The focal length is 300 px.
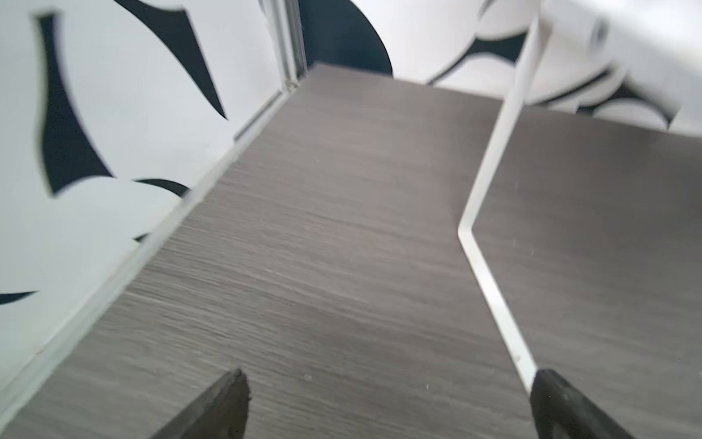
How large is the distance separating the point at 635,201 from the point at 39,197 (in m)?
0.492

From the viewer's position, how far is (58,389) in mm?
191

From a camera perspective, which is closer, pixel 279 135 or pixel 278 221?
pixel 278 221

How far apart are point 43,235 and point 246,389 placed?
0.240 metres

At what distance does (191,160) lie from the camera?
357mm

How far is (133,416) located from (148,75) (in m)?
0.255

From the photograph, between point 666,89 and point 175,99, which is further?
point 175,99

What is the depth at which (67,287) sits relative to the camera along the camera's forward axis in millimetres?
269

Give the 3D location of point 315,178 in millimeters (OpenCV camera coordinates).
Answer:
(-32, -37, 294)

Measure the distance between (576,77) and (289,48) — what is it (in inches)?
15.49

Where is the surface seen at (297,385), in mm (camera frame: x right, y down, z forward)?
(-30, 92, 182)

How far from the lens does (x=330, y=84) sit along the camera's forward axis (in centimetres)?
40.1

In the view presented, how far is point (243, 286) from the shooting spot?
8.87 inches

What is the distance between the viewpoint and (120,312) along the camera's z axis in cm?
21.8

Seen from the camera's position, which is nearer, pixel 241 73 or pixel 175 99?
pixel 175 99

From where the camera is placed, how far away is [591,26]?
10.3 cm

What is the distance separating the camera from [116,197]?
0.948 ft

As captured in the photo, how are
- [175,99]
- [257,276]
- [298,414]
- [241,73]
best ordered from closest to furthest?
[298,414], [257,276], [175,99], [241,73]

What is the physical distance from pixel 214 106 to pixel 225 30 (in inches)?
3.15

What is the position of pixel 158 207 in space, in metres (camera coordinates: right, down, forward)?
(-0.192, -0.012, 0.330)

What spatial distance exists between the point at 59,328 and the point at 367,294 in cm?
25.0

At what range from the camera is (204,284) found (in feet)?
0.750

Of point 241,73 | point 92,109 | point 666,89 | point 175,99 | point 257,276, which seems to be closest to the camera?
point 666,89
